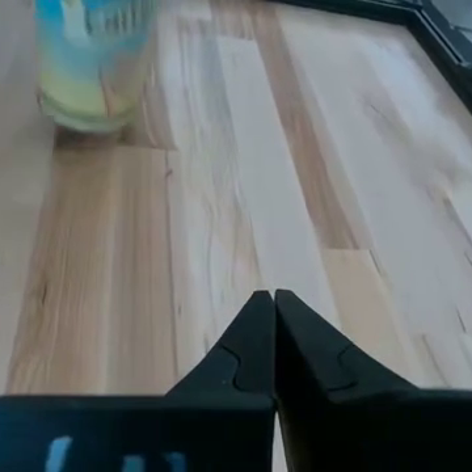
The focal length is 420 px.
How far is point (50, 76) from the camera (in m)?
0.268
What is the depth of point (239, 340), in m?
0.076
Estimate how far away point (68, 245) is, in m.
0.245
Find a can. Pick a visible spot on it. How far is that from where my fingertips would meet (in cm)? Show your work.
Where the fingertips would meet: pixel (263, 313), depth ~ 10.9 cm
Can: pixel (95, 32), depth ~ 23.9 cm
Ahead = object depth - fingertip depth = 23.9 - 10.9 = 13.0 cm
Right of the fingertips ~ -8.3 cm
Down from the fingertips ~ -13.7 cm
Distance = sqrt(ahead**2 + right**2 + down**2) = sqrt(13.0**2 + (-8.3)**2 + (-13.7)**2) = 20.6 cm
